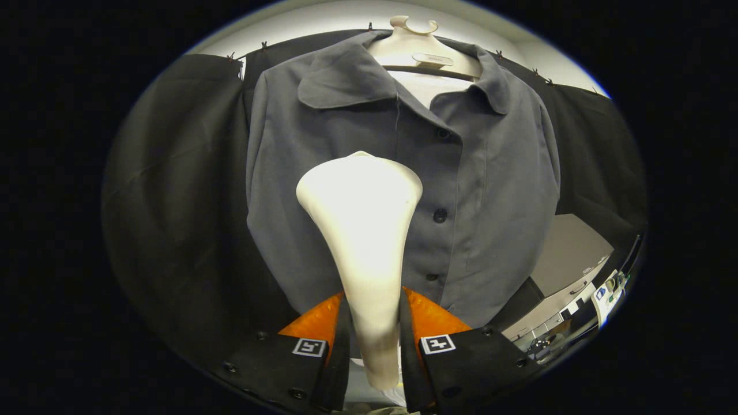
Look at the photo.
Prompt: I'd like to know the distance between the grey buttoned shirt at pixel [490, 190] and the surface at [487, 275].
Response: That's roughly 16.8 cm.

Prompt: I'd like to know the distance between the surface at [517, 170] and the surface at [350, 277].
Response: That's roughly 26.1 cm.

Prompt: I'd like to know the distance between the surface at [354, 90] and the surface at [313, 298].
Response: That's roughly 29.6 cm.

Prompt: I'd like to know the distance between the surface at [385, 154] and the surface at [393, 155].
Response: That's roughly 0.8 cm.

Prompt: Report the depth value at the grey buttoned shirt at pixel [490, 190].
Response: The depth is 20.2 cm.

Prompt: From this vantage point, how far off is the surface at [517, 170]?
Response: Estimated at 20.2 cm.

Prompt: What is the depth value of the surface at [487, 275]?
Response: Somewhere near 26.0 cm.

